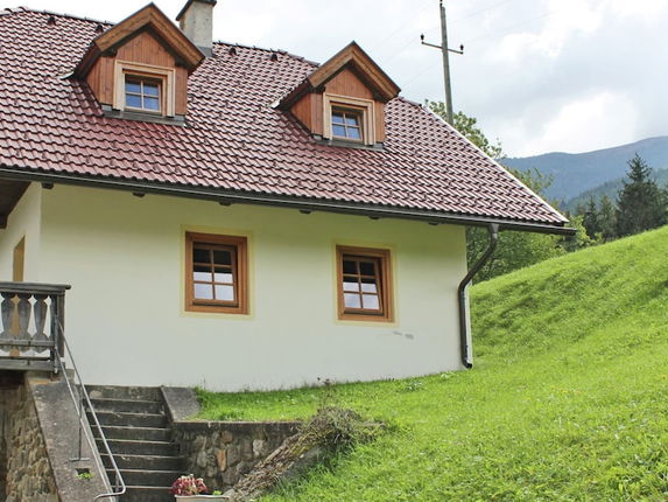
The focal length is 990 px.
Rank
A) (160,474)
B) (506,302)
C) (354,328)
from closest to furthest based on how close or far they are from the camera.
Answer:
(160,474)
(354,328)
(506,302)

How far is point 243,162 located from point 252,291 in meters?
1.88

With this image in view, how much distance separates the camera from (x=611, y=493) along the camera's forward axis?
7.12 m

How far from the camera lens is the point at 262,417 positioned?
36.6 ft

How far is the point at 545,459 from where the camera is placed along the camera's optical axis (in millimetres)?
8030

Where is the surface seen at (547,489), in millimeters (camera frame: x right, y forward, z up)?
(1607, 7530, -1797)

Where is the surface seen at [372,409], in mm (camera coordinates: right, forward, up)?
(454, 11742, -1868)

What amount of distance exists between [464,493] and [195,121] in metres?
8.95

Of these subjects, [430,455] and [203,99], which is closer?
[430,455]

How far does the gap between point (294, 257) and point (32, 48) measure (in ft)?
18.6

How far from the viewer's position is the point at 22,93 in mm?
14387

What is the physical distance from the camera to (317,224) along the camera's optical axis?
1502cm

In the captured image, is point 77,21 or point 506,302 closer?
point 77,21

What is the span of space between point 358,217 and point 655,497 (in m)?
9.00

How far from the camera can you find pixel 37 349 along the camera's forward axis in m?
11.2

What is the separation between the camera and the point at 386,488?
868cm

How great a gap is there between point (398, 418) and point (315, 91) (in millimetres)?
7340

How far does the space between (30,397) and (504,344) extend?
9.87m

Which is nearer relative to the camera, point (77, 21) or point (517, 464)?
point (517, 464)

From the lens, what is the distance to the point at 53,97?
574 inches

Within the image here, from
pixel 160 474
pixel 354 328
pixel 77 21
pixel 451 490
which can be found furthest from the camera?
pixel 77 21

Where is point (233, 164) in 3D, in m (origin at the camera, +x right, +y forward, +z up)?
(-1.45, 14.30, 1.26)

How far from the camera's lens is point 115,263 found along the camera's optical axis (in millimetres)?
13295
